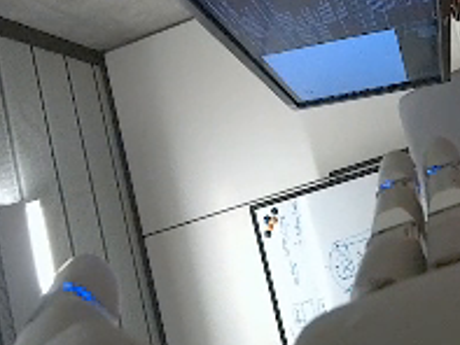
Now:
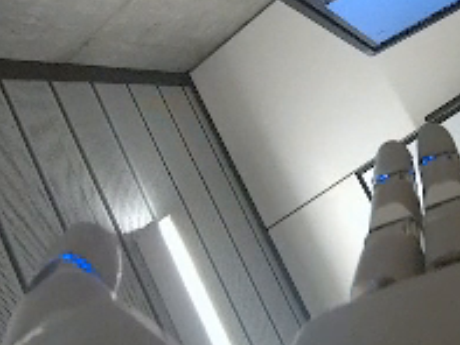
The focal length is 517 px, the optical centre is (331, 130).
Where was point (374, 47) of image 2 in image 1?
[299, 103]
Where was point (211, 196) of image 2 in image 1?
[93, 188]
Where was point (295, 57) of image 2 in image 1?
[220, 73]
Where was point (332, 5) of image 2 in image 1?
[268, 58]
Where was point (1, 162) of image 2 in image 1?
out of view
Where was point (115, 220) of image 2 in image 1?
out of view
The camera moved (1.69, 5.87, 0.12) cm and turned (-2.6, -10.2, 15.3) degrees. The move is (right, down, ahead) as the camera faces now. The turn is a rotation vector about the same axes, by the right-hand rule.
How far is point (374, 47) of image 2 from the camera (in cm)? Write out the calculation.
In image 1: (299, 103)
Lens distortion: small, but non-square pixels can throw off triangulation
Depth by eye: about 120.7 cm
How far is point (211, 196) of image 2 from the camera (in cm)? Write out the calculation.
In image 1: (93, 188)
Lens distortion: small, but non-square pixels can throw off triangulation
Depth by eye: about 242.5 cm
